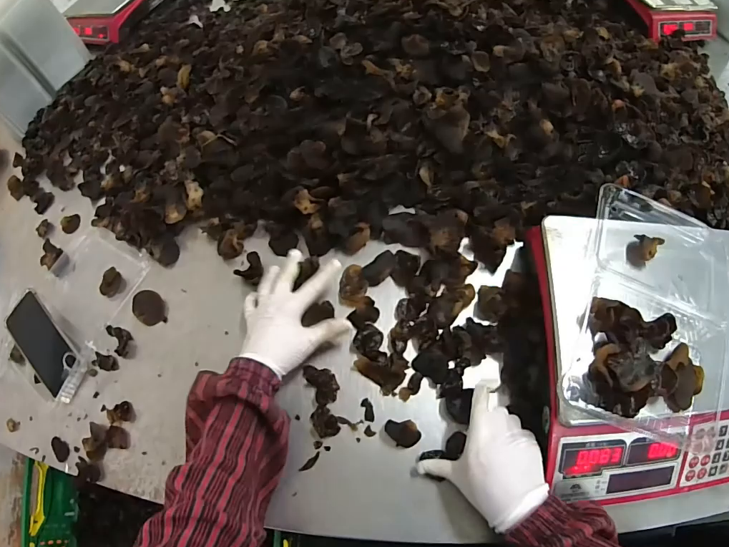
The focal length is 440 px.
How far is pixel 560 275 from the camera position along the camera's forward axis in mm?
416

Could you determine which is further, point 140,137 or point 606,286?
point 140,137

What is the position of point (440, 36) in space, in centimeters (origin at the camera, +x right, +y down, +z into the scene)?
(10.4, -33.6, 55.2)

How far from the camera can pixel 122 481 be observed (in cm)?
45.5

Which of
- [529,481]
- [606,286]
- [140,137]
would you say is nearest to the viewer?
[529,481]

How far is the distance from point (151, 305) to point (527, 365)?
486mm

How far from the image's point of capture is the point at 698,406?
33.2cm

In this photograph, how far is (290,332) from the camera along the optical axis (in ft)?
1.495

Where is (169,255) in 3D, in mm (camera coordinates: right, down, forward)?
(-278, -27, 585)

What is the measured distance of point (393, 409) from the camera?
47.3cm

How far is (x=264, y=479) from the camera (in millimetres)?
407

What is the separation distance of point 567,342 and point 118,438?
0.533 meters

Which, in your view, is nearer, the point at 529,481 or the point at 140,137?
the point at 529,481

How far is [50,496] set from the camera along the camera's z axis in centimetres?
72.3

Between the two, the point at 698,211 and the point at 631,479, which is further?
the point at 698,211

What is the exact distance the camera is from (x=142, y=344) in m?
0.537

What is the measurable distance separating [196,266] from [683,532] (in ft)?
3.637

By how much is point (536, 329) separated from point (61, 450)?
654mm

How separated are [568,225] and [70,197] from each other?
82.1 centimetres

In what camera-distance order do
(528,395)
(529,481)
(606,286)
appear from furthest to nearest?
(528,395) → (606,286) → (529,481)

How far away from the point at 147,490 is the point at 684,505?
66.0 centimetres

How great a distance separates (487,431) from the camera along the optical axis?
389mm

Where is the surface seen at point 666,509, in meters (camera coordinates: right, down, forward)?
(0.348, 0.273, 0.365)
